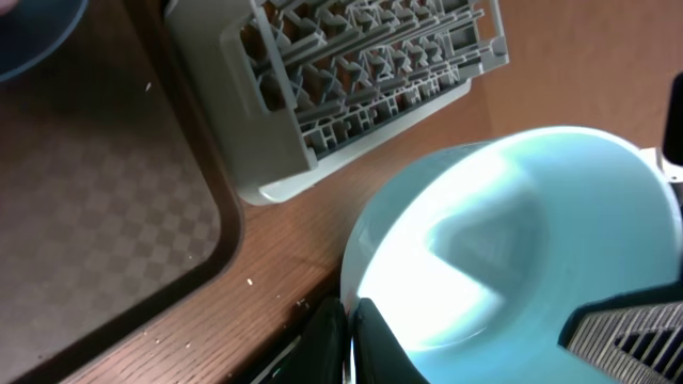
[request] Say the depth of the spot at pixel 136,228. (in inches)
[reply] 9.6
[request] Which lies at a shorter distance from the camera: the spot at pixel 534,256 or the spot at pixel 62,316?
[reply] spot at pixel 534,256
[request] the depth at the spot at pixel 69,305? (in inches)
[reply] 8.5
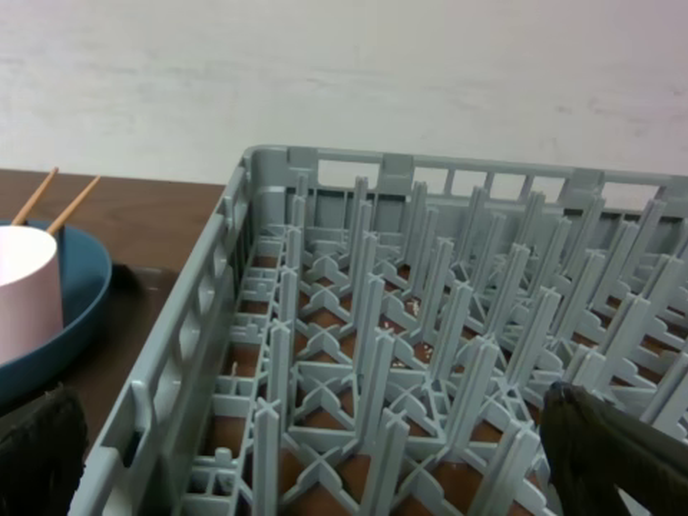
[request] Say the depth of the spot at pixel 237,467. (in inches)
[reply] 9.6
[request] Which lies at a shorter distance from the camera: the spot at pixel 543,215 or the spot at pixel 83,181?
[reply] spot at pixel 543,215
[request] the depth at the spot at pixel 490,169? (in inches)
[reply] 18.4
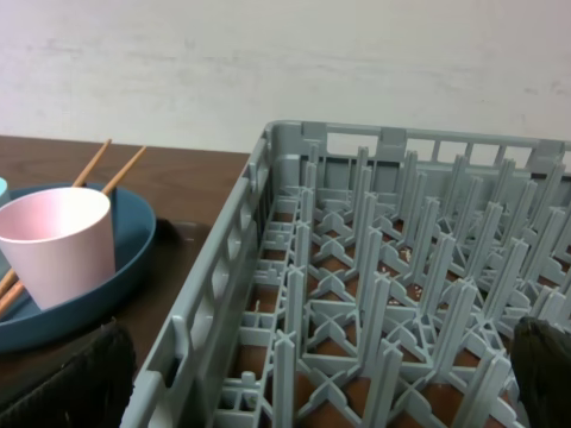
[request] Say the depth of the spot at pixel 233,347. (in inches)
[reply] 11.0
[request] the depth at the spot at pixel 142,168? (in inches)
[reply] 22.4
